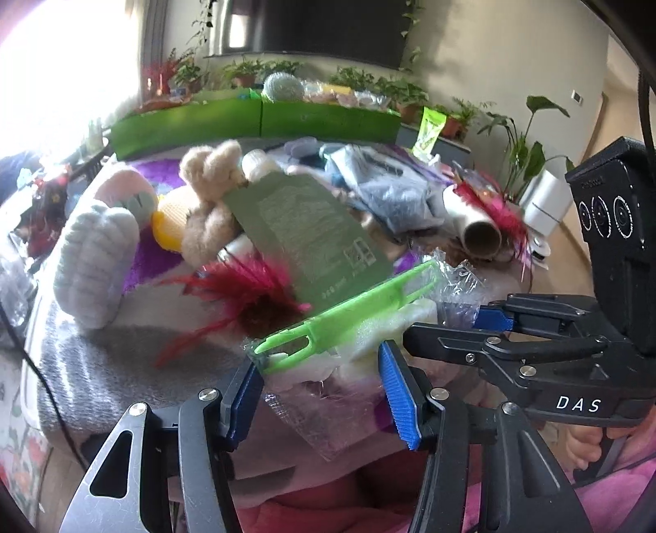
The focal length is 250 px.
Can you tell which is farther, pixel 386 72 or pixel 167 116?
pixel 386 72

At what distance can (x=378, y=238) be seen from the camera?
19.0cm

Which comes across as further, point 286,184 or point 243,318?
point 286,184

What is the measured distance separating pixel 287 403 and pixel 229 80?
178.7cm

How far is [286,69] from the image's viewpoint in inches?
47.16

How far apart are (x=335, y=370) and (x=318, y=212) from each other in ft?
0.343

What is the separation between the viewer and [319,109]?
36.0cm

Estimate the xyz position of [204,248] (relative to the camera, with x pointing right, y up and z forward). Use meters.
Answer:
(-0.072, 0.019, 0.137)

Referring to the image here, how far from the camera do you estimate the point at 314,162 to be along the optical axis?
314mm

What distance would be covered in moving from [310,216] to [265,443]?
0.145 metres

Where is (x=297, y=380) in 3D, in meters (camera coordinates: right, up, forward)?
(-0.014, -0.048, 0.115)

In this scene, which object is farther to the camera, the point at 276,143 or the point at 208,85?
the point at 208,85

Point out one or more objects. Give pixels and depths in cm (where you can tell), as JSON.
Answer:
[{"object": "clear plastic packet", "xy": [328, 394]}, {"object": "bright green plastic handle", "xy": [349, 312], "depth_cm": 12.3}, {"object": "green flat pouch", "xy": [308, 230], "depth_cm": 16.1}]

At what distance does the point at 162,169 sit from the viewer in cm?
25.9

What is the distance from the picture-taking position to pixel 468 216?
183 millimetres

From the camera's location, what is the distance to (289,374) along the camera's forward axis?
0.113m

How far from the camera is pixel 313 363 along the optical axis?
116 millimetres
